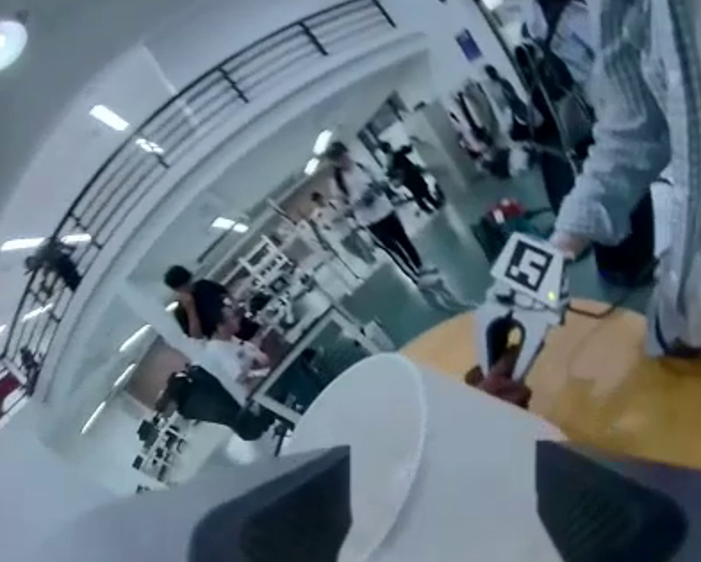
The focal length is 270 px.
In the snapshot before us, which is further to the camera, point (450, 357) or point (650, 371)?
point (450, 357)

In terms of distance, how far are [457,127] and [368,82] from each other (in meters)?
1.510

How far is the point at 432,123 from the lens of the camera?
3.719m

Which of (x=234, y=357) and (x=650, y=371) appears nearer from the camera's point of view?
(x=650, y=371)

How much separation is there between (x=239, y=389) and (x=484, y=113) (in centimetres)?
392.5

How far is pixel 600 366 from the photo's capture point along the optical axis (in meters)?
0.303

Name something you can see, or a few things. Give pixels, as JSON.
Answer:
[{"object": "shade", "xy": [452, 471]}]

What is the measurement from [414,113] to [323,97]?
147.4 cm

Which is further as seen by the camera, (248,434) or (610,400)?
(248,434)

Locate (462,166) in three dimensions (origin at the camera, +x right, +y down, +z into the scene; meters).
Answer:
(1.692, -1.892, 3.935)

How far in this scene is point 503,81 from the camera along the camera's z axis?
2446mm

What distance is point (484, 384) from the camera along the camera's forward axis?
0.288 m

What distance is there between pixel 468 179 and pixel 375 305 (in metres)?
2.704

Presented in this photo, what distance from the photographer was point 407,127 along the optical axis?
420.7 cm

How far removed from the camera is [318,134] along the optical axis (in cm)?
462.1

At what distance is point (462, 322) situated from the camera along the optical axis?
2.196 feet

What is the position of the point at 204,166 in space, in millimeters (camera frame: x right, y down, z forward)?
(-1699, -1293, 3014)

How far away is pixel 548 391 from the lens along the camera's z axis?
13.90 inches
